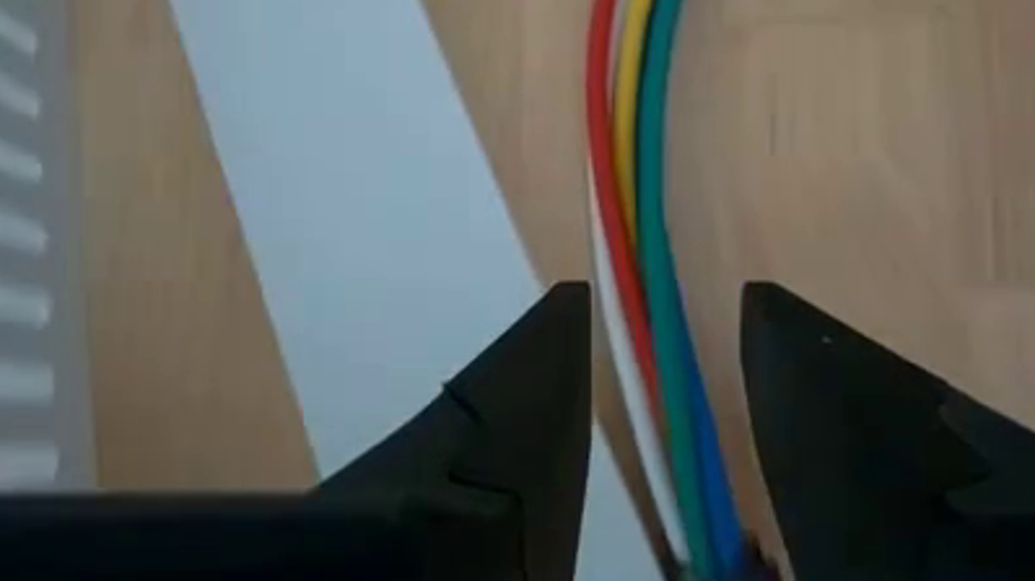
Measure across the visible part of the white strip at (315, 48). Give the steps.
True span ≈ 5.1 cm
Opposite edges: (197, 88), (421, 13)
Span in pixels = sqrt((421 - 197)^2 + (88 - 13)^2) = 236 px
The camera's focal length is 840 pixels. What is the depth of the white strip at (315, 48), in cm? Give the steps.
Distance = focal length * true span / span in pixels = 840 * 5.1 / 236 = 18.2 cm
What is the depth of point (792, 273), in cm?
16.4
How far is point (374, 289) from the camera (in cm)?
16.8
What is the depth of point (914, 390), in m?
0.074
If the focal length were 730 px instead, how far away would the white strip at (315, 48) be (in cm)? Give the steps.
Distance = focal length * true span / span in pixels = 730 * 5.1 / 236 = 15.8 cm
